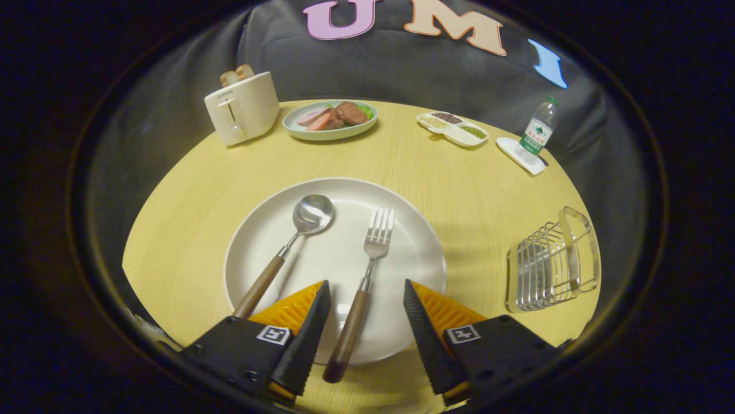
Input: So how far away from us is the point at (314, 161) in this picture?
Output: 292 millimeters or so.
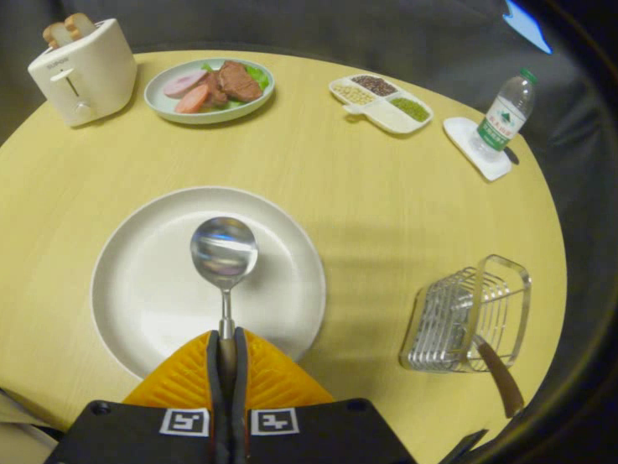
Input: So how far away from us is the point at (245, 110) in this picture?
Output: 336 millimeters or so.
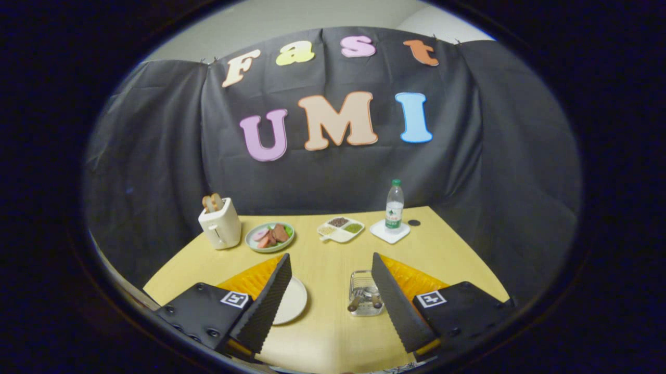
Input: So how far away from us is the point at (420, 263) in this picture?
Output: 427 millimeters or so.
